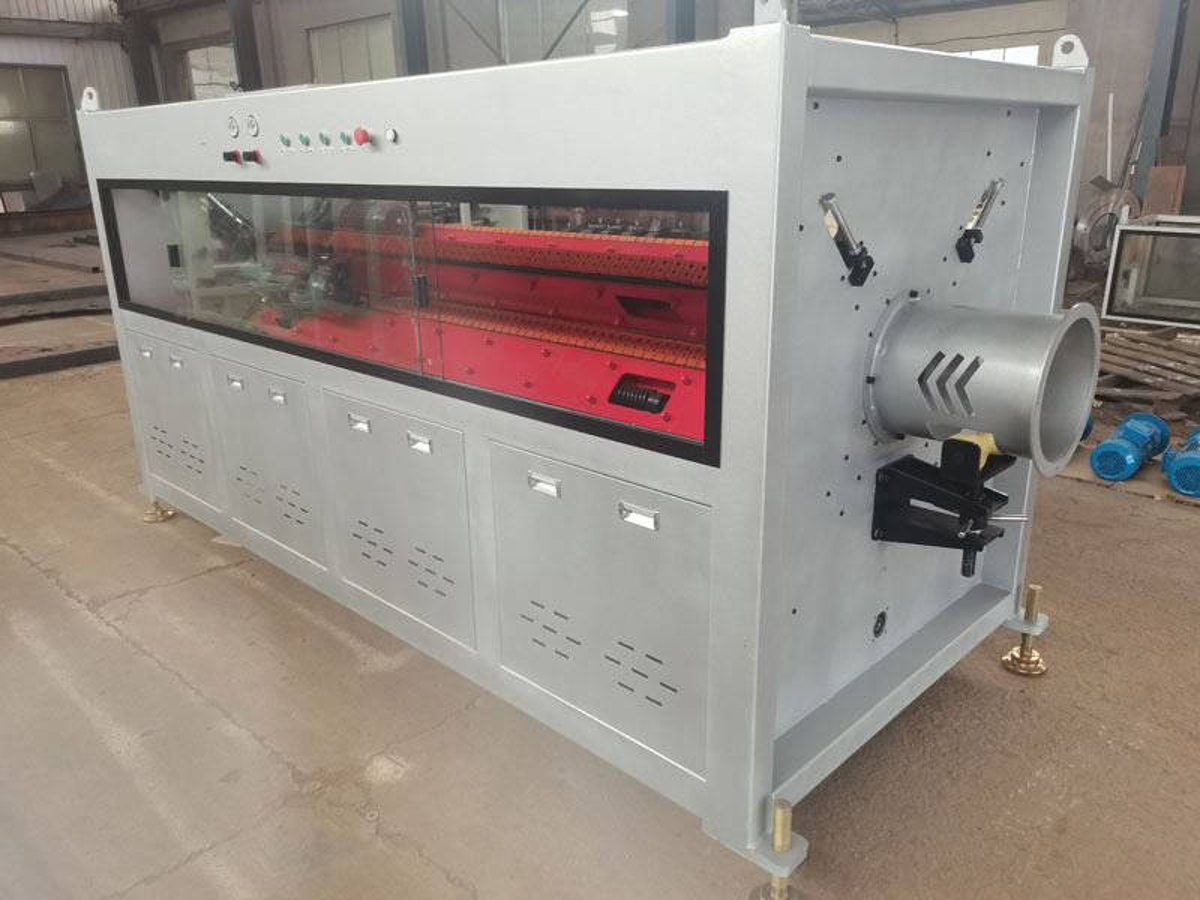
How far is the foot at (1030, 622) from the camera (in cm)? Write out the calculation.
Opposite edges: (1028, 583), (1027, 677)
True span ≈ 29.6 cm
Apparent span = sqrt((1028 - 1027)^2 + (677 - 583)^2) = 94 px
Focal length ≈ 900 px
Depth = focal length * true span / apparent span = 900 * 29.6 / 94 = 283.4 cm
